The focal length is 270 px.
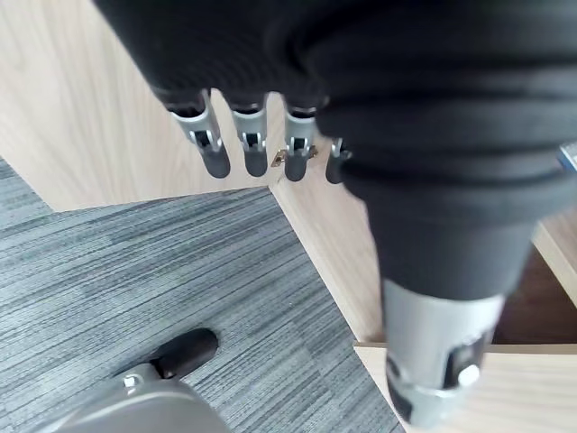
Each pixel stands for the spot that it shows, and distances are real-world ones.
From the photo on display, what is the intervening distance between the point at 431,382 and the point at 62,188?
496 mm

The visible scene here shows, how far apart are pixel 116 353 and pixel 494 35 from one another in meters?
0.60

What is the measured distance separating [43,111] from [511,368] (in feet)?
1.88

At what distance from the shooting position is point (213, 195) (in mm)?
620

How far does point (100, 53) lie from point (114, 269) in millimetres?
397

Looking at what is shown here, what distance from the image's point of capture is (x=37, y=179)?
13.82 inches

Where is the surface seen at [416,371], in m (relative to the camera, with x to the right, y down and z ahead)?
(0.028, 0.034, 0.063)

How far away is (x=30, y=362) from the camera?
42.2 centimetres

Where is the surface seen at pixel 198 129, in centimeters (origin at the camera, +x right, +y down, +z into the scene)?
(-4.4, -4.3, 12.4)

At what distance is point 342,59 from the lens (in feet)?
0.15

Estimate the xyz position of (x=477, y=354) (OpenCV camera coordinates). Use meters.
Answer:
(0.039, 0.028, 0.059)

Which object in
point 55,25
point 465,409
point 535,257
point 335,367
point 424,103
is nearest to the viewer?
point 424,103

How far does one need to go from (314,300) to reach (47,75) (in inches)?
21.90

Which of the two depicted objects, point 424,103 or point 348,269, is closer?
point 424,103

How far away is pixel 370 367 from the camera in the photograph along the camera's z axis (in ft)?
1.96

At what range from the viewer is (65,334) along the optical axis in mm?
450

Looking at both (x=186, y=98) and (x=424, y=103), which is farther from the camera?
(x=186, y=98)

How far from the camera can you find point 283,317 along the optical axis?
58.4 cm

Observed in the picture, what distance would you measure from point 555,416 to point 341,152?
0.41 metres

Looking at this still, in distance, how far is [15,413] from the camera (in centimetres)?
39.4

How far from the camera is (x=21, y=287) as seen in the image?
0.45m

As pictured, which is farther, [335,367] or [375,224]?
[335,367]

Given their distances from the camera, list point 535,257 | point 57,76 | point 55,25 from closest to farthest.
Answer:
point 55,25 < point 57,76 < point 535,257
